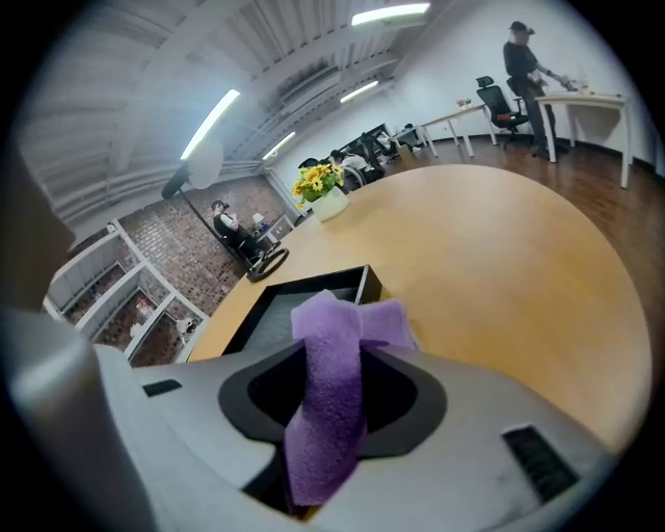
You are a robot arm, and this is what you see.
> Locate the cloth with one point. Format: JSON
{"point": [330, 400]}
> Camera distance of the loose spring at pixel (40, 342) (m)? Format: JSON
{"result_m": null}
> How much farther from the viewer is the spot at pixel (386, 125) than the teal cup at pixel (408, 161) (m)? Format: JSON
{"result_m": null}
